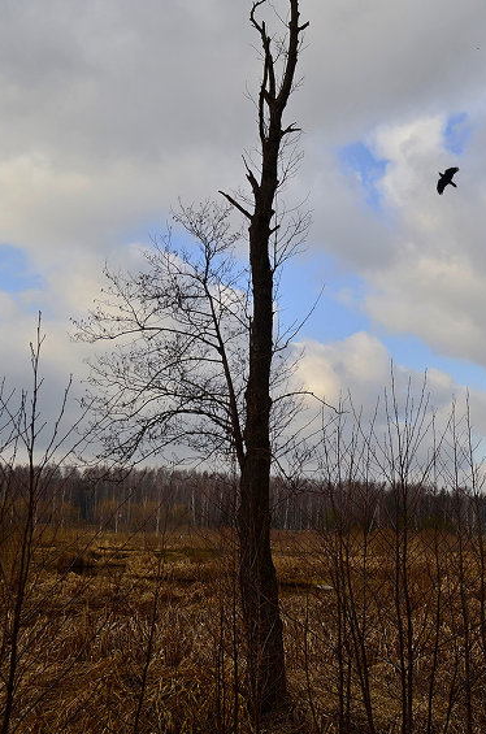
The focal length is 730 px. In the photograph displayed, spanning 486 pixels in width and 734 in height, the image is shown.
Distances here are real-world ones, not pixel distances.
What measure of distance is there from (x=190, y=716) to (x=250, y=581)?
1.41m

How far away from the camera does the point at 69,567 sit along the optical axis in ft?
13.0

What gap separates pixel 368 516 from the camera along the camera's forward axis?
4735 millimetres

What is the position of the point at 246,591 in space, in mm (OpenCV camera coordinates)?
(29, 1724, 5671)

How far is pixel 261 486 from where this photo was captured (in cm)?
685

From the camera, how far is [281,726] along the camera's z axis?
6206 mm

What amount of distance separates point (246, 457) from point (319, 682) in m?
2.26

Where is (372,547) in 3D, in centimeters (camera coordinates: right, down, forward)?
(93, 129, 524)

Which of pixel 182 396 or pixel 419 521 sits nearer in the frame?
pixel 419 521

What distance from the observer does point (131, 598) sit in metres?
9.06

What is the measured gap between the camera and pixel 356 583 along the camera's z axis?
22.1 feet

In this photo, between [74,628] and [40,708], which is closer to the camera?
[40,708]

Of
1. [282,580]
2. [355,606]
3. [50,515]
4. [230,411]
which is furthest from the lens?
[282,580]

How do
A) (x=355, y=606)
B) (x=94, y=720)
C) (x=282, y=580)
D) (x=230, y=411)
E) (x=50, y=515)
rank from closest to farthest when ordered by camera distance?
(x=50, y=515) < (x=355, y=606) < (x=94, y=720) < (x=230, y=411) < (x=282, y=580)

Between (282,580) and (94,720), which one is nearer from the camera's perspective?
(94,720)

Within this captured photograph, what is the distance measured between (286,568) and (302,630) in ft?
20.0

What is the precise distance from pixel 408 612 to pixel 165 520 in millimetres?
1635

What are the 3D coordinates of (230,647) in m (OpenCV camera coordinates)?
(-0.10, 2.49, 6.58)

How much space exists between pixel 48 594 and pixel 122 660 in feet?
10.9

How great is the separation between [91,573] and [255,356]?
8.16 m

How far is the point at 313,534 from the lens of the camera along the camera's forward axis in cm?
525

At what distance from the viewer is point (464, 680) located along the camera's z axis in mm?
5354

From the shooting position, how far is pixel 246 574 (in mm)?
5505
